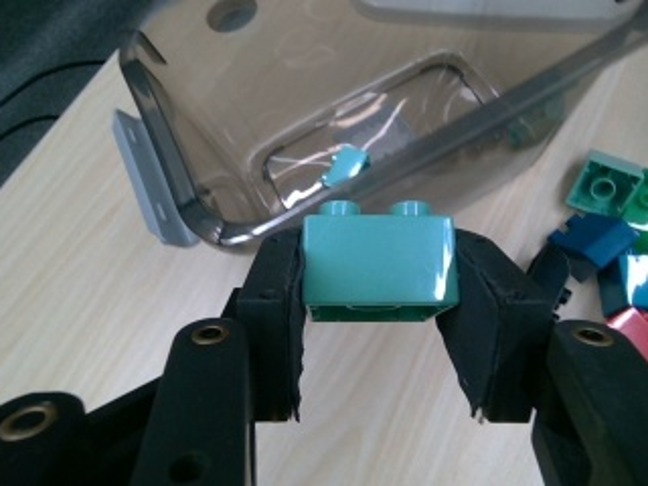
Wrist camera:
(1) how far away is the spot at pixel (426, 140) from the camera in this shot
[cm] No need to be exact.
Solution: 18 cm
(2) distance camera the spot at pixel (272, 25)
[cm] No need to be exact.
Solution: 29 cm
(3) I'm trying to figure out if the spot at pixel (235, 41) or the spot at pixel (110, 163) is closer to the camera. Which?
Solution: the spot at pixel (235, 41)
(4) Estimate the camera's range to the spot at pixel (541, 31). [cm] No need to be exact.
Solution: 34 cm
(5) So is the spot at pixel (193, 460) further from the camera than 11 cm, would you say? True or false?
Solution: false
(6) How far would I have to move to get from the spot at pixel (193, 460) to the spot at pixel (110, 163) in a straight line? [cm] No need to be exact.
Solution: 38 cm
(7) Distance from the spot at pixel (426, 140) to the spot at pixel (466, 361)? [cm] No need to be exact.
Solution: 11 cm
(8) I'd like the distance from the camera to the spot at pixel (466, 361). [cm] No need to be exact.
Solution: 9 cm
